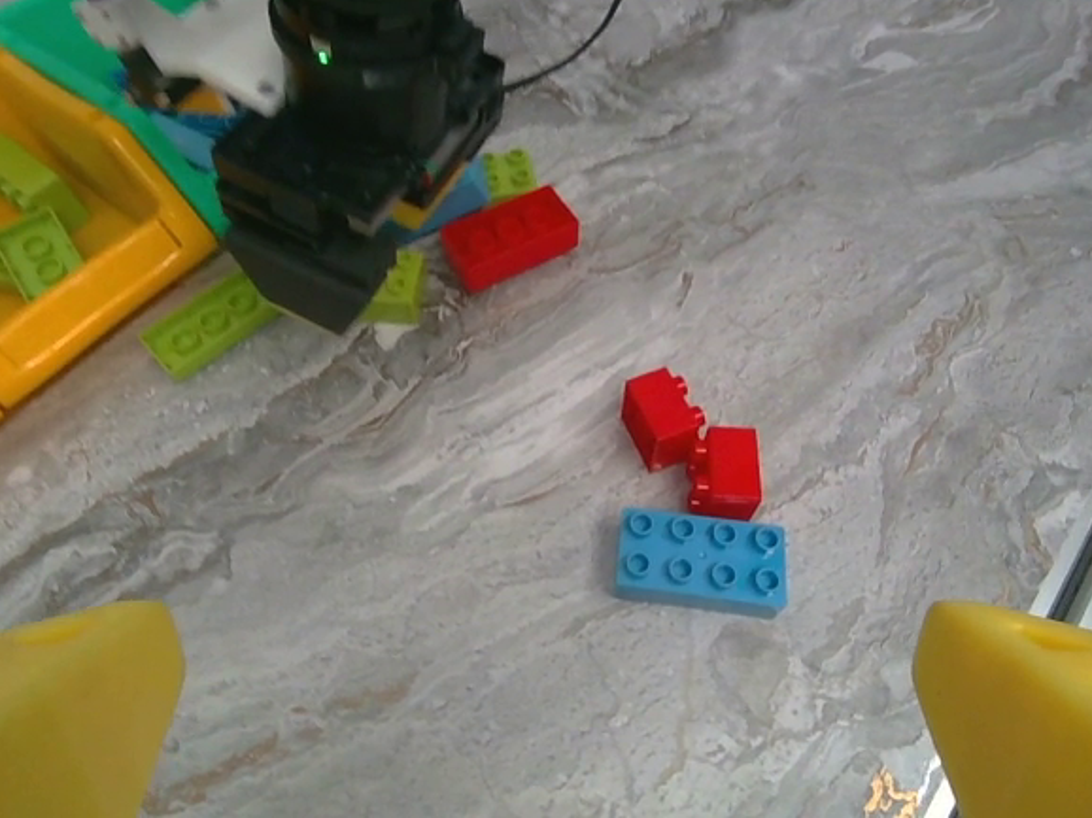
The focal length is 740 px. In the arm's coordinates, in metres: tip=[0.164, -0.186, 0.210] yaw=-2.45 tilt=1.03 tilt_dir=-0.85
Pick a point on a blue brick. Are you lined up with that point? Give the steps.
Blue brick: pixel (686, 562)
Where the gripper would land, going straight down: (566, 779)
Offset right in the picture ≈ 0.047 m
Offset up in the picture ≈ 0.071 m
Picture right, in the arm's axes = (cos(yaw), sin(yaw)) = (cos(-2.45), sin(-2.45)) = (-0.770, -0.638)
Picture up, in the arm's axes = (-sin(yaw), cos(yaw)) = (0.638, -0.770)
Move = offset right * picture right + offset up * picture up = 0.047 * (-0.770, -0.638) + 0.071 * (0.638, -0.770) = (0.009, -0.085) m
Goal = tip + move = (0.164, -0.186) + (0.009, -0.085) = (0.173, -0.271) m
Length of the move = sqrt(0.009^2 + (-0.085)^2) = 0.085 m
Lined up (within 0.02 m)? 0.085 >= 0.02, so no
